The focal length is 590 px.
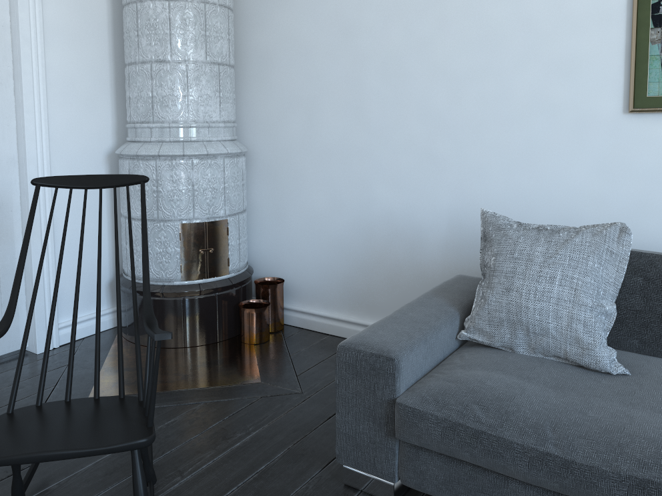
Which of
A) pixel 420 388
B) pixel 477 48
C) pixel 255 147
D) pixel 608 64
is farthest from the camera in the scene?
pixel 255 147

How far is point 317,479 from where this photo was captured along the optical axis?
6.77 feet

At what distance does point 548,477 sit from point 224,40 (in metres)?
2.55

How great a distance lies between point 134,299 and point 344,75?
169 cm

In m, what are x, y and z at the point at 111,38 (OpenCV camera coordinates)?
(-1.25, -1.19, 3.23)

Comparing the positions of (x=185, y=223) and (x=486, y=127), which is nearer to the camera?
(x=486, y=127)

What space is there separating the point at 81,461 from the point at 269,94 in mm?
2076

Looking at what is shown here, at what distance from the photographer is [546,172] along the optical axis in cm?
257

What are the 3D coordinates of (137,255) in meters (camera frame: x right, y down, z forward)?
(-1.04, 0.03, 3.16)

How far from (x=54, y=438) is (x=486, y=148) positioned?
205 centimetres

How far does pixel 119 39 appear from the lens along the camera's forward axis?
10.7ft

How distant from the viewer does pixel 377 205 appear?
3.08 meters

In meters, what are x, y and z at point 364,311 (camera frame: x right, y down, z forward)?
(0.18, 0.34, 3.24)

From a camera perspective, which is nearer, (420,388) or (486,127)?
(420,388)

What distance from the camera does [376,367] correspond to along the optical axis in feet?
6.08

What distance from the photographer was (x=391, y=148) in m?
2.97

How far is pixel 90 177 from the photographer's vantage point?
6.84ft

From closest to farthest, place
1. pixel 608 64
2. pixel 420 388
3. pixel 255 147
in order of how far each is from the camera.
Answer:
pixel 420 388 < pixel 608 64 < pixel 255 147

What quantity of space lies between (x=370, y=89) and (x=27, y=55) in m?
1.73

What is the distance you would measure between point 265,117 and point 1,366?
187 centimetres

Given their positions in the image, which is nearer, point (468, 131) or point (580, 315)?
point (580, 315)

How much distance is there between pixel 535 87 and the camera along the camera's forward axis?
252cm

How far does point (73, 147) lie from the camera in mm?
3142
